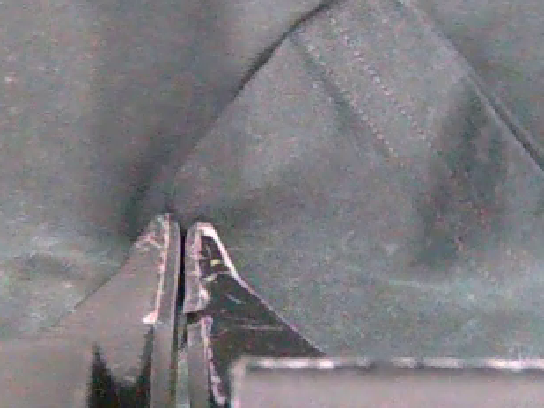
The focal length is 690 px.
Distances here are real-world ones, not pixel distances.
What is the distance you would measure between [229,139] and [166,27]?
2.7 cm

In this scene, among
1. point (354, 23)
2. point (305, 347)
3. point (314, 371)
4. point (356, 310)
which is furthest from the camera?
point (356, 310)

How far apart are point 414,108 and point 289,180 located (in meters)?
0.030

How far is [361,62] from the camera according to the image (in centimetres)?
14.1

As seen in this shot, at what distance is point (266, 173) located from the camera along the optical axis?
0.485 feet

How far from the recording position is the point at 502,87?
0.148 metres

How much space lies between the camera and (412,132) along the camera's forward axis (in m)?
0.148

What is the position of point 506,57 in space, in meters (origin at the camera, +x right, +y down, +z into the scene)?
(0.048, -0.031, 0.145)

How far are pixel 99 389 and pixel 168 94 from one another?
10.6 centimetres

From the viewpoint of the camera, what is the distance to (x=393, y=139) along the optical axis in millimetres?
148

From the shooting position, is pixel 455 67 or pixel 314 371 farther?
pixel 455 67

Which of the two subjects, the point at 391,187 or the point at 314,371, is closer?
the point at 314,371

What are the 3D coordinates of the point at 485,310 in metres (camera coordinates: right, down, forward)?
(0.050, 0.025, 0.171)

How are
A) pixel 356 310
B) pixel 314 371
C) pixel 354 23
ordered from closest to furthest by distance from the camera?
1. pixel 314 371
2. pixel 354 23
3. pixel 356 310

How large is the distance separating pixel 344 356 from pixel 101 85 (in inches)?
3.42

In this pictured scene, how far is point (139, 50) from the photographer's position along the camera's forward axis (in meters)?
0.135

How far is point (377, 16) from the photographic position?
13.7 centimetres

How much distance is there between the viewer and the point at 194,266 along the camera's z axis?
0.117 meters

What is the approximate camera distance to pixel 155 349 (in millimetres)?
82

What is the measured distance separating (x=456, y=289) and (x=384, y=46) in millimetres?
62

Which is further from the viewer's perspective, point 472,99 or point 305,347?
point 472,99

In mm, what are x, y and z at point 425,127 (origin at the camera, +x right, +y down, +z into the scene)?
(32, -16, 148)

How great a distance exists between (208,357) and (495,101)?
0.316 ft
